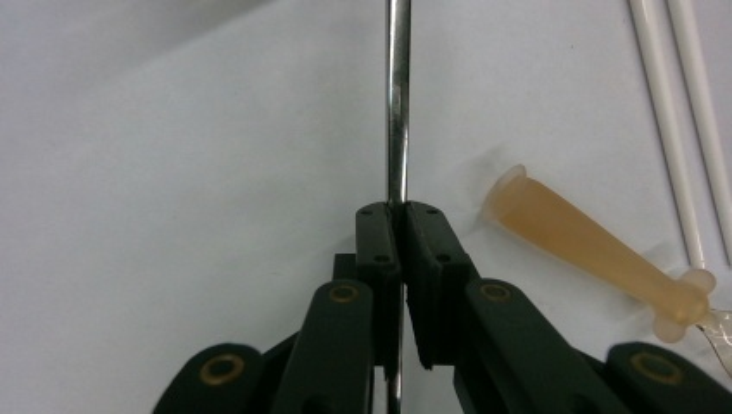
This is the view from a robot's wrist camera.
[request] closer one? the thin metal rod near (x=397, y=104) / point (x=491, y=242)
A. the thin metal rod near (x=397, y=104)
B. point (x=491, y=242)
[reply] A.
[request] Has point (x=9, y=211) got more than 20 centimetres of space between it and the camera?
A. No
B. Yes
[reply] A.
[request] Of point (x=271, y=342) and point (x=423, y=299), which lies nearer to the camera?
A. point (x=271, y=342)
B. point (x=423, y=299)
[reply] B.
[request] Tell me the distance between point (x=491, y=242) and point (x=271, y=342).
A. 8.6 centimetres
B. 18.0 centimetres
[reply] A.
